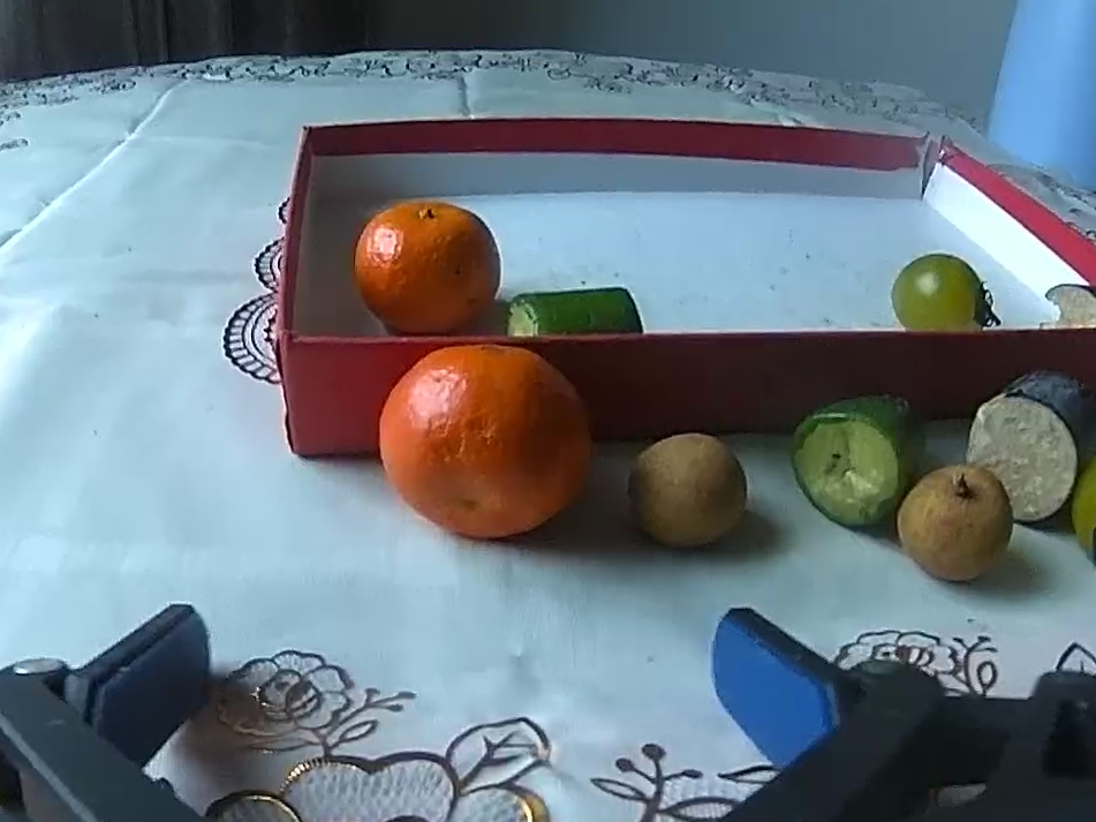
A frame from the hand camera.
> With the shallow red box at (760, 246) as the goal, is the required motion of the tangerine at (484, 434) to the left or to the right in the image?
Right
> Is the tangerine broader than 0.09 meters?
No
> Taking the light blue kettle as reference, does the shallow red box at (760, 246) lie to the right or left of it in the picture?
Left
